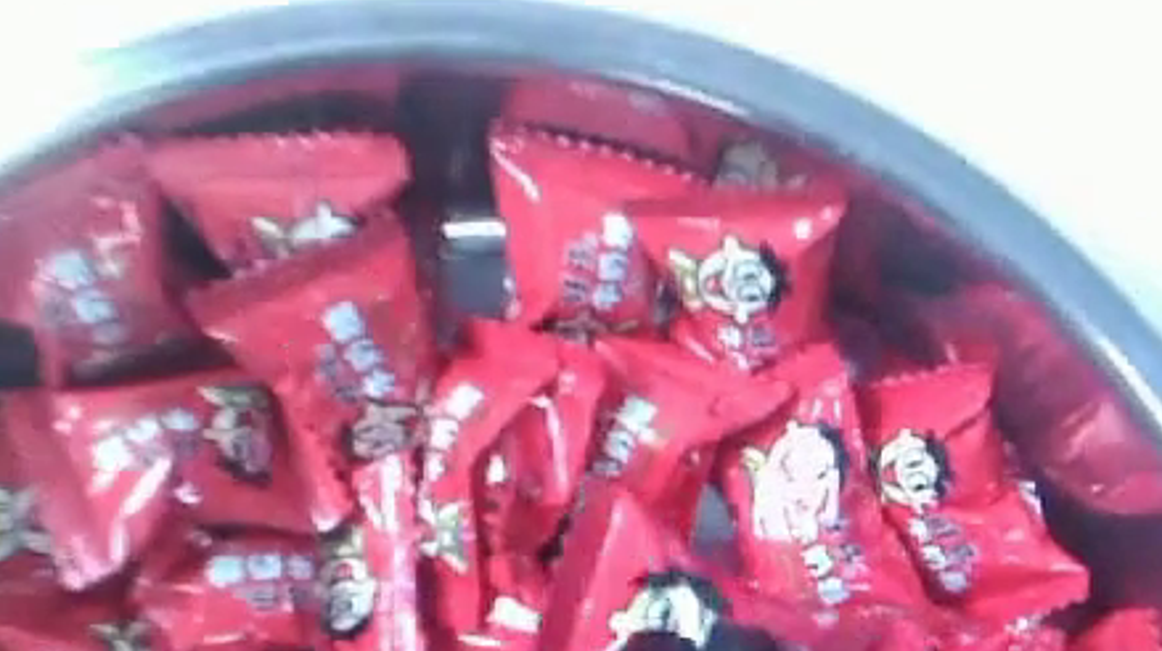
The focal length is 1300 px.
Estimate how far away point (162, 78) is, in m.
0.155
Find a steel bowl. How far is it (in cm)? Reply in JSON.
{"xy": [303, 59], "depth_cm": 15.7}
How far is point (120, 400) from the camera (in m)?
0.173
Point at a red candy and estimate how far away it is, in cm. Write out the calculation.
Position in the image: (268, 197)
Opposite edges: (177, 205), (394, 196)
Size in the image = √((394 - 177)² + (205 - 196)²) = 217 px
True size ≈ 2.6 cm
Distance from the camera = focal length · true size / size in the image = 1300 · 2.6 / 217 = 15.6 cm
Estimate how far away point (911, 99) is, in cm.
20.3
